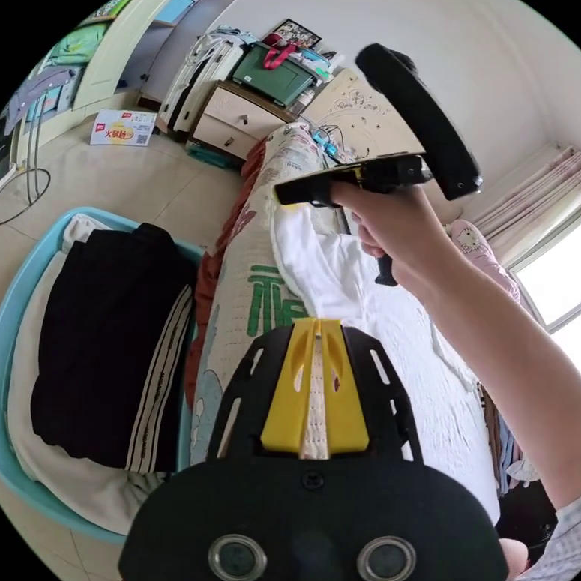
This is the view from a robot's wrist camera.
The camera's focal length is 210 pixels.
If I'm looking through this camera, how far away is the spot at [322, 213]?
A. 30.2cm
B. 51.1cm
B.
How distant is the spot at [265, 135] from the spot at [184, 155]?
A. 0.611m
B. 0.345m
A.
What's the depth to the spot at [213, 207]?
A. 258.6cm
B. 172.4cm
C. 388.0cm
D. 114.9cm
D.
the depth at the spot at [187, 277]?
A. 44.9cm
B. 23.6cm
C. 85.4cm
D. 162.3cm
A.
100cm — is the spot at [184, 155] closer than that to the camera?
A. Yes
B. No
B.
